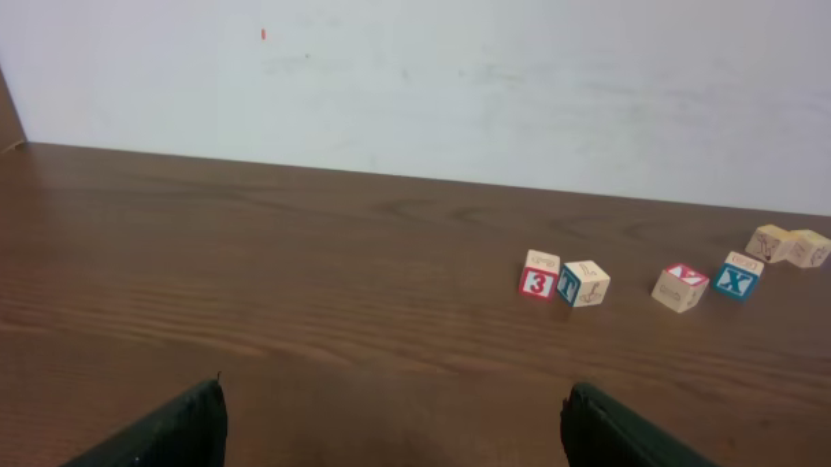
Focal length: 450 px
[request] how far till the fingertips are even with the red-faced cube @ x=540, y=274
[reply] Approximately 27.0 centimeters
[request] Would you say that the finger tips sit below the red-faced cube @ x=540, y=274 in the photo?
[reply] Yes
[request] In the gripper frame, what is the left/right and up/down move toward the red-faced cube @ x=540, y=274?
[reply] 12.7 centimeters right, then 12.1 centimeters down
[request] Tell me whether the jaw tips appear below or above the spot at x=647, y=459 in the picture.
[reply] Above
